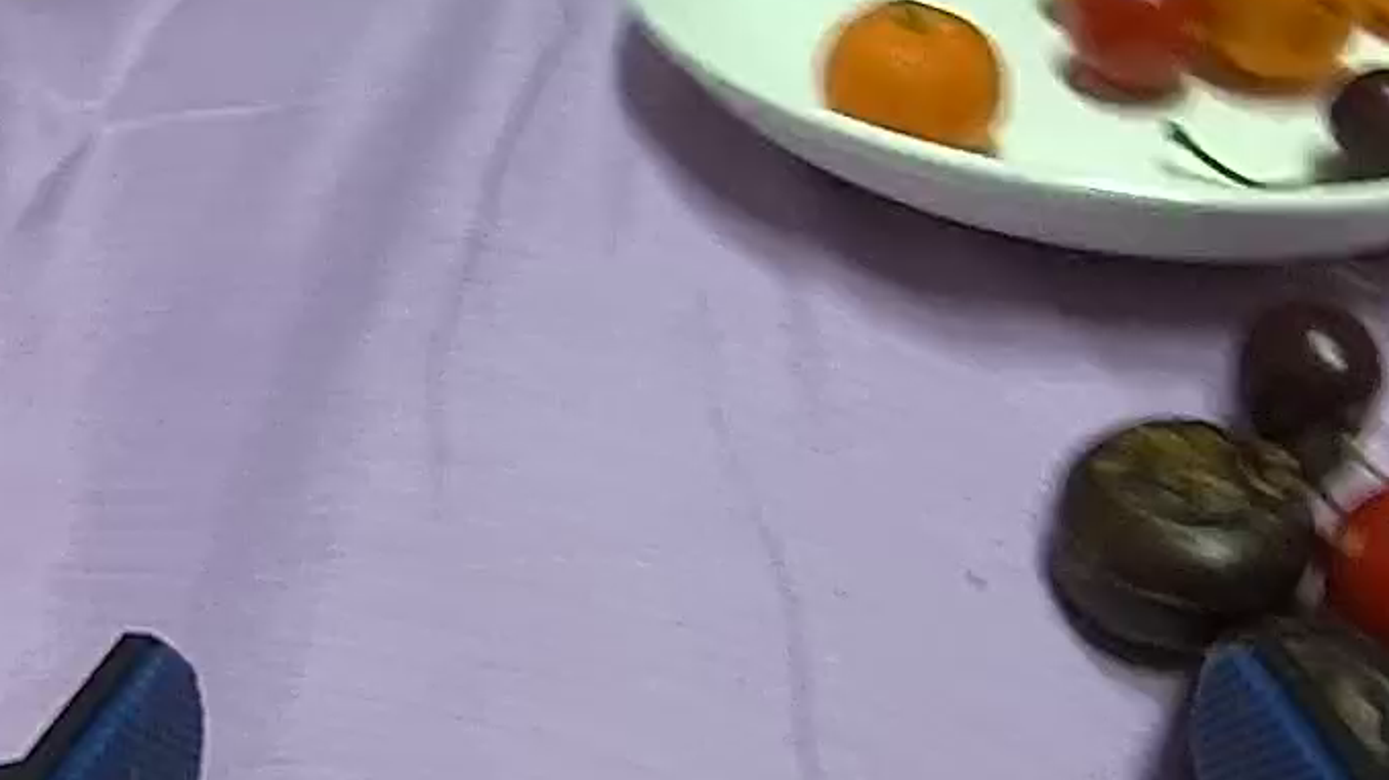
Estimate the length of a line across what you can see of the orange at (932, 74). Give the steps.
Real size: about 3.7 cm
Opposite edges: (829, 43), (1001, 95)
Apparent size = sqrt((1001 - 829)^2 + (95 - 43)^2) = 180 px
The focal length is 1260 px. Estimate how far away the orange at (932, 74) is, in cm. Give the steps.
Depth = focal length * real size / apparent size = 1260 * 3.7 / 180 = 25.9 cm
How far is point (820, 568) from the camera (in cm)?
19.4
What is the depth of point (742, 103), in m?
0.243
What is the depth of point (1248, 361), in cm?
19.0
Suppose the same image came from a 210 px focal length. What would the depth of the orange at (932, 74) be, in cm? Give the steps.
Depth = focal length * real size / apparent size = 210 * 3.7 / 180 = 4.3 cm
